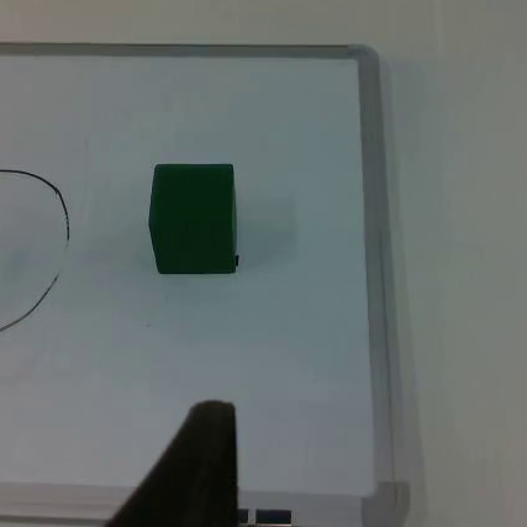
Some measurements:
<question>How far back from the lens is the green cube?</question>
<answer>43.0 cm.</answer>
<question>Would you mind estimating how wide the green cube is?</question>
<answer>5.0 cm.</answer>
